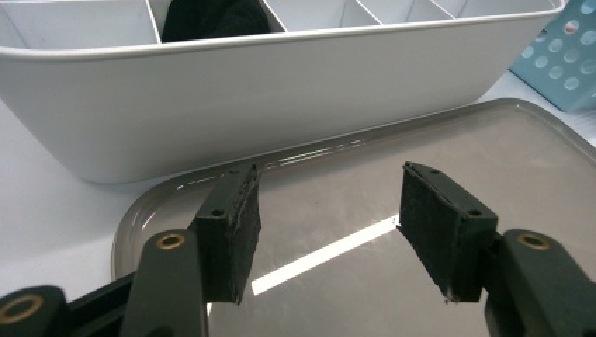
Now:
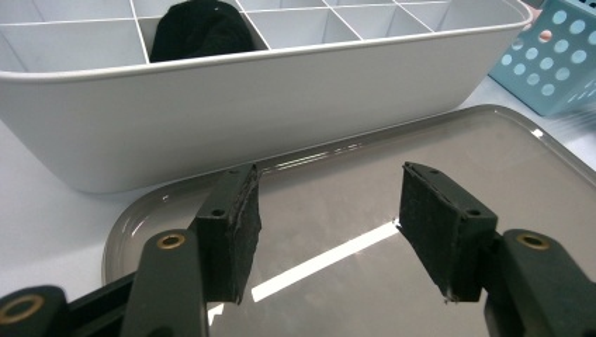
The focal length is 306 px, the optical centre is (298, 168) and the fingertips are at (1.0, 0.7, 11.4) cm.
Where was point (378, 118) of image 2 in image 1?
[391, 111]
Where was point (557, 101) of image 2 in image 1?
[580, 96]
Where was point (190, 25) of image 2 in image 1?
[205, 6]
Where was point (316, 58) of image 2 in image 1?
[331, 43]
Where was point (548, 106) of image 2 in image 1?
[571, 100]
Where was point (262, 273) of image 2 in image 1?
[263, 266]
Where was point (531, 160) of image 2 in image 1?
[552, 156]
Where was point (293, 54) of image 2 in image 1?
[307, 38]
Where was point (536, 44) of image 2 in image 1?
[561, 35]
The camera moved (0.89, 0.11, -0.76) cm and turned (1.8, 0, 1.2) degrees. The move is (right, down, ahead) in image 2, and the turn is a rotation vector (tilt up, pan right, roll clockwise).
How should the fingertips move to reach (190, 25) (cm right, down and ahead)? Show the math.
Match in image 1: (205, 6)
Lens distortion: small
Corrected for the turn = (205, 6) rotated by (-1.8, 0, -1.2) degrees = (203, 20)
Parallax in x = 203 − 190 = 13 px
Pixels from centre = 203 − 298 = -95 px
Depth = (focal length × move right − pixels from centre × move ahead) / parallax = (306 × 0.89 − (-95) × (-0.76)) / 13 = (272.34 − 72.2) / 13 = 200.14 / 13 = 15.4 cm
Right of the camera = (x − centre x) × depth / focal length = (190 − 298) × 15.4 / 306 = -5.4 cm
Down from the camera = (y − centre y) × depth / focal length = (25 − 168) × 15.4 / 306 = -7.2 cm
Offset = (right, down, depth) − fingertips = (-5.4, -7.2, 15.4) − (1.0, 0.7, 11.4) = (-6.4, -7.9, 4.0) cm
Would closing now pinch that exact spot? no
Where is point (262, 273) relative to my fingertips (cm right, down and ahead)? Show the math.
Match in image 1: (263, 266)
Lens distortion: small
Corrected for the turn = (263, 266) rotated by (-1.8, 0, -1.2) degrees = (265, 277)
Parallax in y = 277 − 273 = 4 px, too small to triangulate
Depth ≈ 14.4 cm
Right of the camera = (x − centre x) × depth / focal length = (262 − 298) × 14.4 / 306 = -1.7 cm
Down from the camera = (y − centre y) × depth / focal length = (273 − 168) × 14.4 / 306 = 4.9 cm
Offset = (right, down, depth) − fingertips = (-1.7, 4.9, 14.4) − (1.0, 0.7, 11.4) = (-2.7, 4.2, 3.0) cm
Would closing now pinch that exact spot? no
